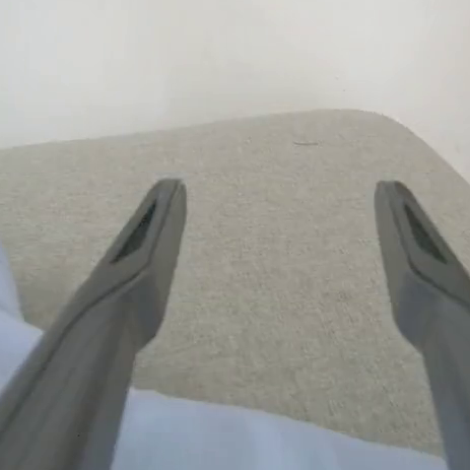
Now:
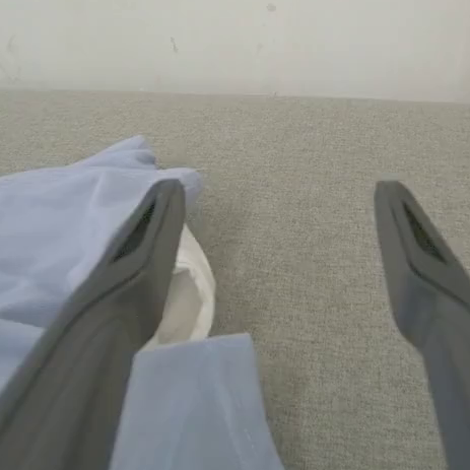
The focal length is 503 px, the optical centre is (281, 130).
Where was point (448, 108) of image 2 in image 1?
[125, 139]
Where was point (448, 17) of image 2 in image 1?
[132, 50]
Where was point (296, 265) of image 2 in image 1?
out of view
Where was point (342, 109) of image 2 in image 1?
[11, 159]
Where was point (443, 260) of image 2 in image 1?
on the gripper
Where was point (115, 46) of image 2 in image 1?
out of view
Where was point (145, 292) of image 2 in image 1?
on the gripper
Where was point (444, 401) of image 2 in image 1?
on the gripper
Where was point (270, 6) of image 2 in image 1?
out of view
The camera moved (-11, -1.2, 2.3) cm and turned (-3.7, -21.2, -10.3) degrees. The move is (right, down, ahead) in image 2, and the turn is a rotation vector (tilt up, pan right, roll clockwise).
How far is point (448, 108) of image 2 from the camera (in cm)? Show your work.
In image 1: (125, 139)
Lens distortion: small
Corrected for the turn = (125, 139) rotated by (3.7, 21.2, 10.3) degrees = (319, 96)
Parallax in x = 319 - 448 = -129 px
Pixels from centre = 319 - 281 = 38 px
Depth = (focal length × move right - pixels from centre × move ahead) / parallax = (503 × (-11) - 38 × 2.3) / (-129) = (-5533 - 87.4) / (-129) = -5620.4 / (-129) = 43.6 cm
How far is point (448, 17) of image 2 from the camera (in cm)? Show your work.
In image 1: (132, 50)
Lens distortion: small
Corrected for the turn = (132, 50) rotated by (3.7, 21.2, 10.3) degrees = (340, 11)
Parallax in x = 340 - 448 = -108 px
Pixels from centre = 340 - 281 = 59 px
Depth = (focal length × move right - pixels from centre × move ahead) / parallax = (503 × (-11) - 59 × 2.3) / (-108) = (-5533 - 135.7) / (-108) = -5668.7 / (-108) = 52.5 cm
